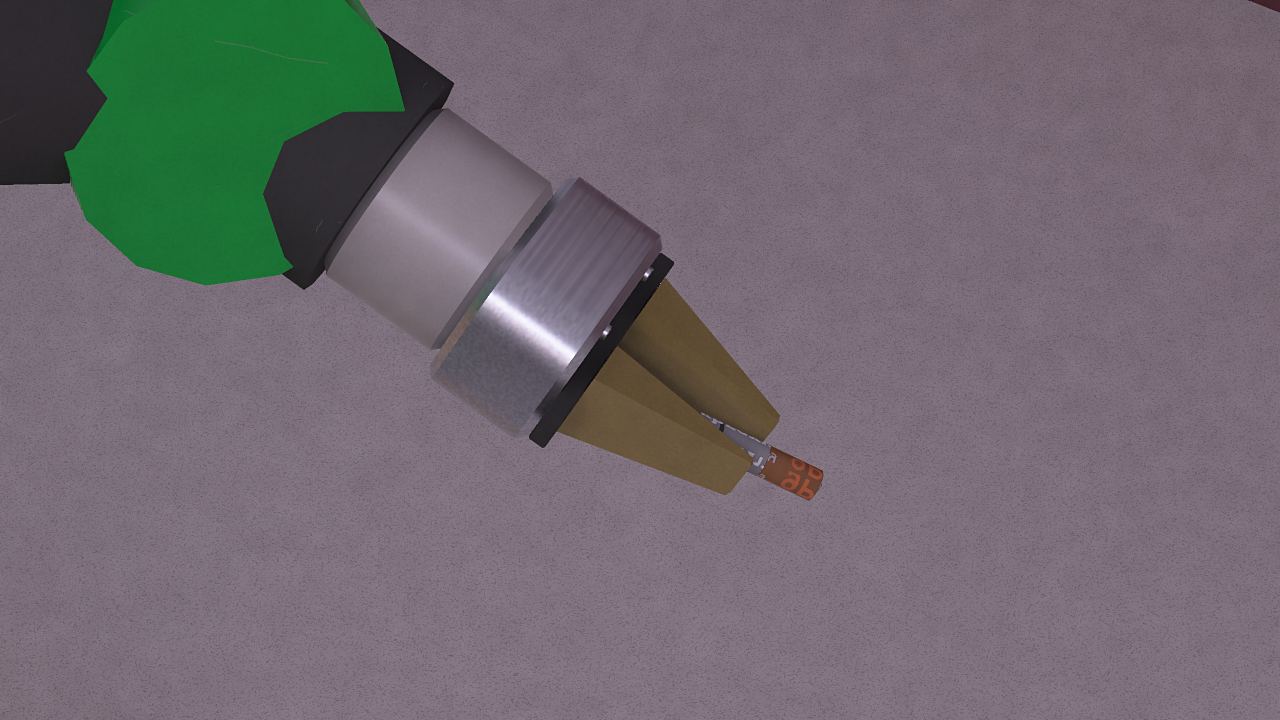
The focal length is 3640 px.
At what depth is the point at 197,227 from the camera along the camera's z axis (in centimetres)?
109.2

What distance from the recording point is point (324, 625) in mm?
2498

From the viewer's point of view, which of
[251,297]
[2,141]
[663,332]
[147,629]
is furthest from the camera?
[251,297]

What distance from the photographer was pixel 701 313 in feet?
9.481

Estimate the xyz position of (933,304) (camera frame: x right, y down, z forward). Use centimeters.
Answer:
(23.5, -4.4, 291.4)

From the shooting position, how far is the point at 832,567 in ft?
8.466

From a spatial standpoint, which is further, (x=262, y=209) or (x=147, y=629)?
(x=147, y=629)

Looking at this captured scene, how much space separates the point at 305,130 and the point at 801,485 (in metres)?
0.189

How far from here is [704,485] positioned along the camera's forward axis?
1.124 meters

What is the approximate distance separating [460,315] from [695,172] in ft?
6.574

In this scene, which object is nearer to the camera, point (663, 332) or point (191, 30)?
point (191, 30)

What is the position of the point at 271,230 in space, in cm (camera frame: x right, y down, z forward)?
(-11.1, -3.9, 110.1)

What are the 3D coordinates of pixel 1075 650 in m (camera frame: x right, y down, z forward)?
(0.299, 0.199, 2.501)

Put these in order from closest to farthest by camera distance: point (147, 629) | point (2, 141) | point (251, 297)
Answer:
point (2, 141), point (147, 629), point (251, 297)

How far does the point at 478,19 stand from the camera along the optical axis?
3.351m

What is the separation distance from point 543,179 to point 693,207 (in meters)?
1.926

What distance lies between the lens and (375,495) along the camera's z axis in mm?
2643

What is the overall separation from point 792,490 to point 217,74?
22.0 cm

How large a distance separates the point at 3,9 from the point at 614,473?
5.447ft

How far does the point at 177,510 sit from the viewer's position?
2617mm

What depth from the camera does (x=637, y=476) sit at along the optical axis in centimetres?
267.7

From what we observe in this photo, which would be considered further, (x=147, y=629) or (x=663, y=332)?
(x=147, y=629)

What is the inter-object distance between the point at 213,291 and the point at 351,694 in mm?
562
